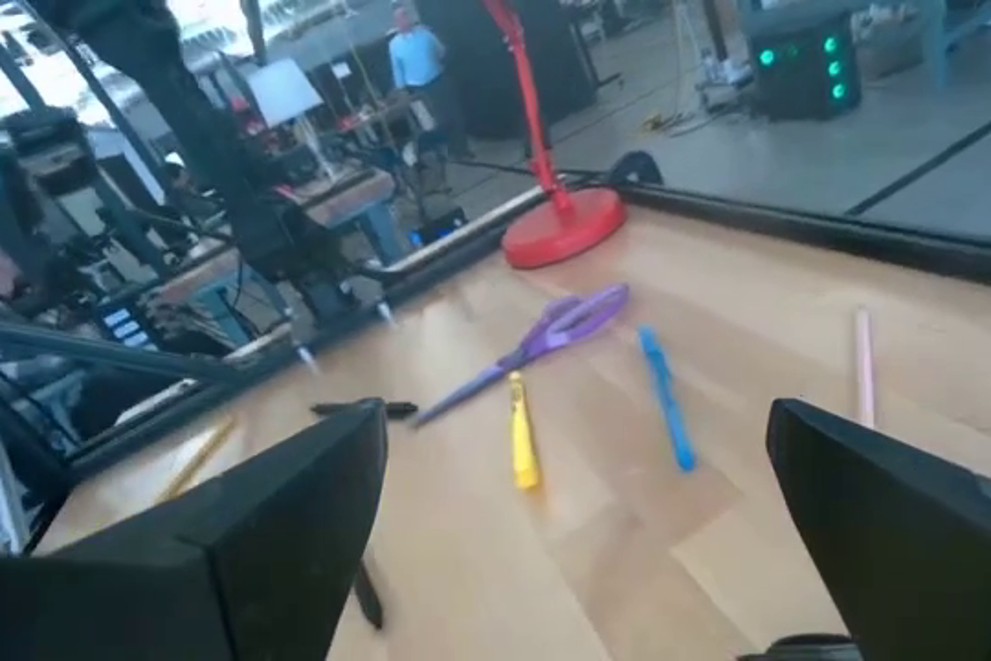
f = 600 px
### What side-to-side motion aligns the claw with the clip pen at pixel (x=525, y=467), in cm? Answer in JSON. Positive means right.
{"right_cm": -1.6}

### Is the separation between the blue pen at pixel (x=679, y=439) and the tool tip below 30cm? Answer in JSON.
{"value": true}

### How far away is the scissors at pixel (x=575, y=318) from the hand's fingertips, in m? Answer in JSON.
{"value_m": 0.396}

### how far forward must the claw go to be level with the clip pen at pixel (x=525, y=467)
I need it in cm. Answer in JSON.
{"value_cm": 20.3}

